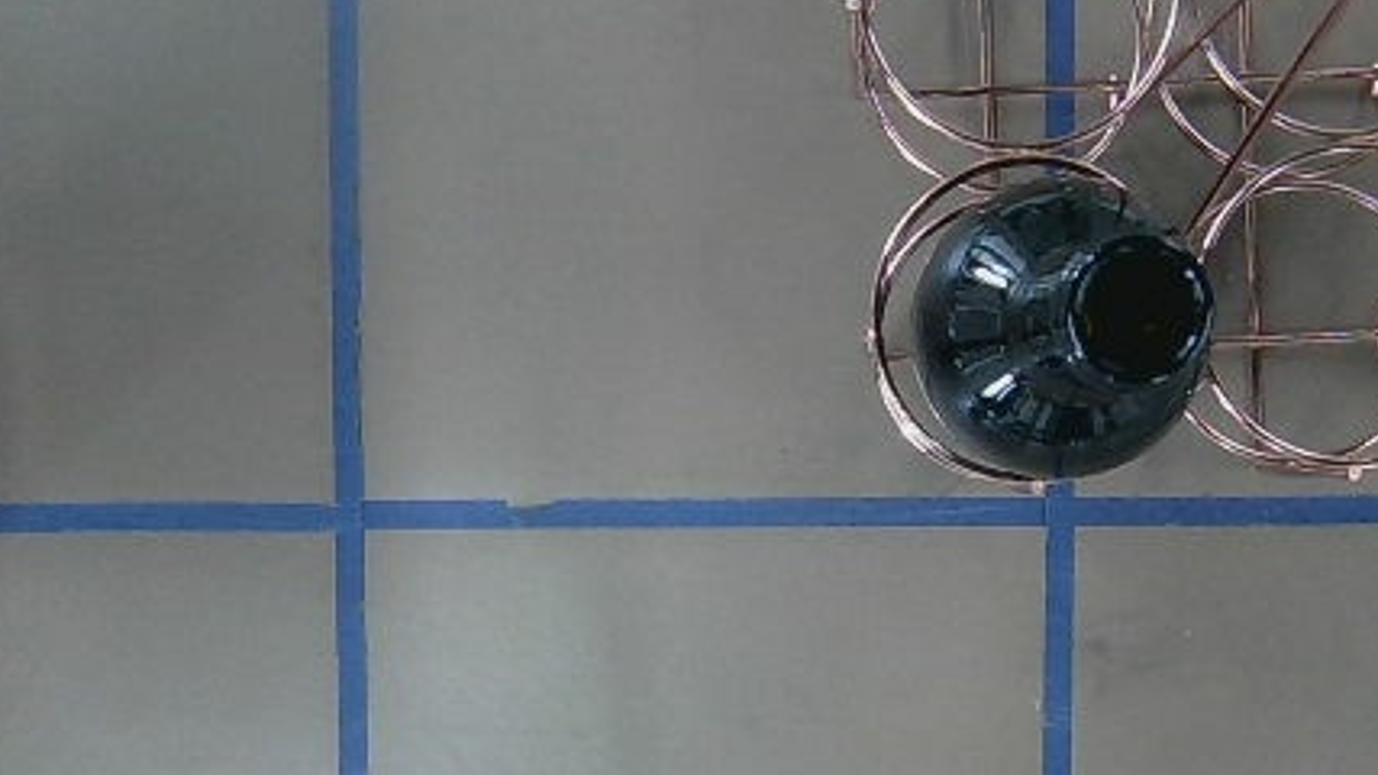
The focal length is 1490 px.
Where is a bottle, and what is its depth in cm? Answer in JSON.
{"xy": [1063, 308], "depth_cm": 26.1}
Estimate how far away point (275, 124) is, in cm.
50.2
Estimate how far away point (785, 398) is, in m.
0.509
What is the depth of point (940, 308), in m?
0.353
